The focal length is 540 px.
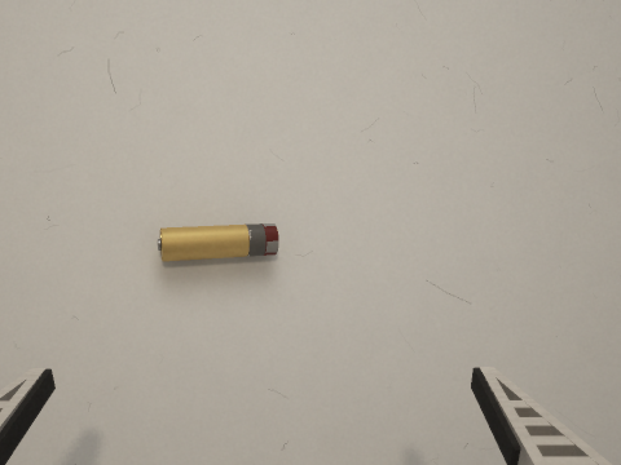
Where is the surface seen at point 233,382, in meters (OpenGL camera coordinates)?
(-0.033, -0.064, -0.226)

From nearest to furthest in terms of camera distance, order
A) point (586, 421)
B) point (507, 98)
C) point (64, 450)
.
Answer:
point (64, 450)
point (586, 421)
point (507, 98)

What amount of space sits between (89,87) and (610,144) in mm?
294

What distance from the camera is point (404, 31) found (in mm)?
304

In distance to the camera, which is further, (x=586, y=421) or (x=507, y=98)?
(x=507, y=98)

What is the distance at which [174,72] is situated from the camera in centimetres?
25.4

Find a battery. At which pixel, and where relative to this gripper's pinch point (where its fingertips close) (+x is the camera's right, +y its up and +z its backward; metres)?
(217, 242), offset (-0.026, 0.033, -0.088)

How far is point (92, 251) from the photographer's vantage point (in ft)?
0.728

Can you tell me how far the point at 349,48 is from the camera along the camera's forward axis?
0.949ft

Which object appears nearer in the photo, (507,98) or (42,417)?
(42,417)

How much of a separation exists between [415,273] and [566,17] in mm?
208

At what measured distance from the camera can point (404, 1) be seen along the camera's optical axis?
30.9 cm

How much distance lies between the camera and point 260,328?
23.6cm

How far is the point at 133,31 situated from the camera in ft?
0.831

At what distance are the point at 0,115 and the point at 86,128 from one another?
3.4cm

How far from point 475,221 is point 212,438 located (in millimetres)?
169

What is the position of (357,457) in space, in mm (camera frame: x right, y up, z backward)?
(20, -98, -234)

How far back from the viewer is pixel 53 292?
0.700 feet
